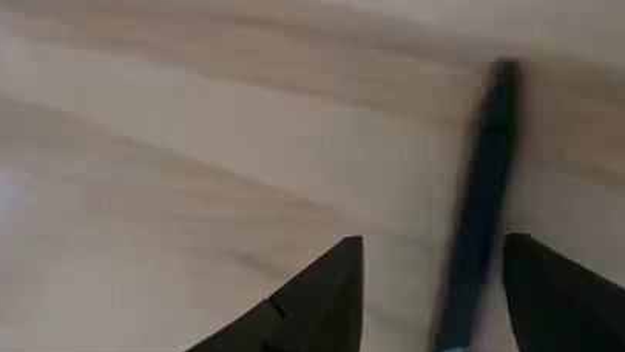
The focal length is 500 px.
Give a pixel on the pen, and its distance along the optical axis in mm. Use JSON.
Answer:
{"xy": [468, 306], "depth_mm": 116}

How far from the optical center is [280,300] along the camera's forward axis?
75 mm

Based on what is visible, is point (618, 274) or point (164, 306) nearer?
point (618, 274)

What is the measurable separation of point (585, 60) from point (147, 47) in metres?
0.109

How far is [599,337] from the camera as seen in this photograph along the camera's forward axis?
6.2cm

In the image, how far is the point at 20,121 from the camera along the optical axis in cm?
17.4

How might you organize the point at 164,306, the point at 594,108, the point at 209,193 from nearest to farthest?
the point at 594,108, the point at 209,193, the point at 164,306

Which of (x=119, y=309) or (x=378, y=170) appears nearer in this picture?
(x=378, y=170)

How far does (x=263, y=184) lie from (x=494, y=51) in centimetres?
6.9

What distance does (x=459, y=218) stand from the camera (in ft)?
0.368

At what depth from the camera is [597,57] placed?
8.8 centimetres

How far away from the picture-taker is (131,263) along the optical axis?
17.1 centimetres

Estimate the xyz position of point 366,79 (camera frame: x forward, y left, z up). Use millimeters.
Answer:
(113, -12, 22)

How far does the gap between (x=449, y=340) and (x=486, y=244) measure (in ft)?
0.092

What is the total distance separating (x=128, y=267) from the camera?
0.173m

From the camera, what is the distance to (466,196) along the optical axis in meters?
0.108

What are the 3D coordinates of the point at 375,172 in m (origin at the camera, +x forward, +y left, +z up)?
(0.119, -0.015, 0.001)

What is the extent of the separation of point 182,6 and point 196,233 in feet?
0.209
